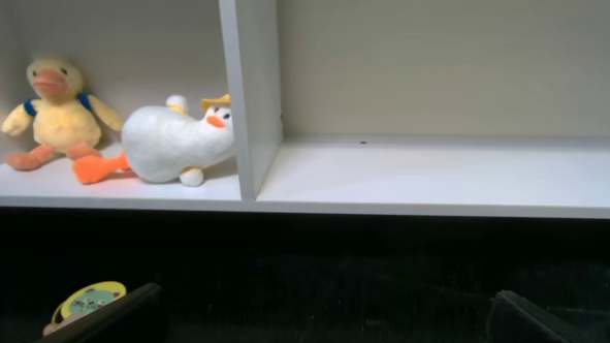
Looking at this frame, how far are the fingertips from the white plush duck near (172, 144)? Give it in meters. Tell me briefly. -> Around 0.269 m to the white plush duck near (172, 144).
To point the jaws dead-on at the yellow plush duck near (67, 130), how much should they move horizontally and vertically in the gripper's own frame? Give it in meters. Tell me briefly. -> You'd move 0.302 m left and 0.048 m down.
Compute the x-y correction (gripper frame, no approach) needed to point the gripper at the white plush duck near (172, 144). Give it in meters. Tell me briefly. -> You'd move 0.149 m left and 0.038 m down.
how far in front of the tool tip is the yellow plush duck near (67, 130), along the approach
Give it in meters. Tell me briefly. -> 0.288 m from the fingertips.
